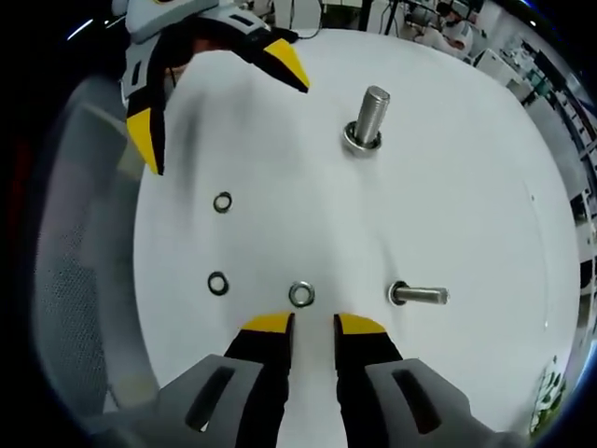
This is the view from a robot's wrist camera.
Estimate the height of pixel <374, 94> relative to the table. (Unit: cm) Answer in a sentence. It's 6.6 cm up.
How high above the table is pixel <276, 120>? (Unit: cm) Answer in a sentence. It's 0.0 cm up.
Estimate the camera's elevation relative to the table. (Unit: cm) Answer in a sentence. The camera is at 14.5 cm.
